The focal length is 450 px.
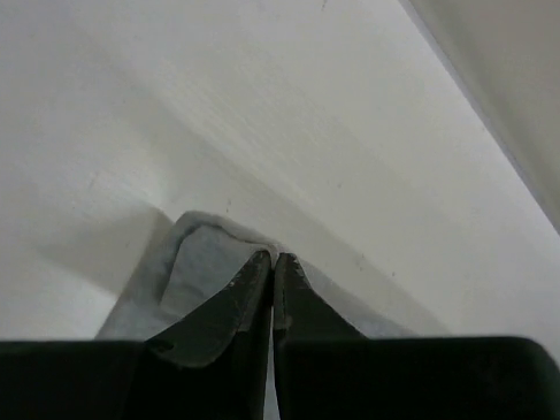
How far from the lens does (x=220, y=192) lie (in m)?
0.267

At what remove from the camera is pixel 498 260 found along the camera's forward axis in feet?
1.528

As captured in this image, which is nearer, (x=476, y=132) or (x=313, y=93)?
(x=313, y=93)

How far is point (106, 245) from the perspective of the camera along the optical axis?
0.227 meters

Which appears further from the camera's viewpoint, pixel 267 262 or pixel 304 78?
pixel 304 78

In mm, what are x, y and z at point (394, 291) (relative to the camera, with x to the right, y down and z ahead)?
(93, 66, 362)

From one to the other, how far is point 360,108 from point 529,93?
20.6 cm

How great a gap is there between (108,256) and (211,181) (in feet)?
0.233

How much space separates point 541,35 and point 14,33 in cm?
38.7

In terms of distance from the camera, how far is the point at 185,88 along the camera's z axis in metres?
0.255

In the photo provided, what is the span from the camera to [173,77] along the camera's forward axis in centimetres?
25.0

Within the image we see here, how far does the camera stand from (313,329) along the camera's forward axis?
0.271 ft

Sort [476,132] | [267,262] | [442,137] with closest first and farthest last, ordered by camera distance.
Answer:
[267,262], [442,137], [476,132]

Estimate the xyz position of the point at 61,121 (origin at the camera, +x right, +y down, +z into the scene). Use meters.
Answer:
(-0.105, -0.042, 0.215)

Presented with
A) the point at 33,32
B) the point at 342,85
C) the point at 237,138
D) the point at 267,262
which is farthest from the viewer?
the point at 342,85

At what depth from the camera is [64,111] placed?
0.710 ft

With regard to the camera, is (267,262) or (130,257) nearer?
(267,262)

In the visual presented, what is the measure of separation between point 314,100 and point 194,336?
0.843 ft

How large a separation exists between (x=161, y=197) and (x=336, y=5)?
7.76 inches

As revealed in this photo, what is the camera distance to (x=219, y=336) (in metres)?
0.079

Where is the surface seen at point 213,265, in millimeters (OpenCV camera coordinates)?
(-39, 32, 262)

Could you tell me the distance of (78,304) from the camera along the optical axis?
8.58 inches

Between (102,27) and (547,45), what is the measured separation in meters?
0.356
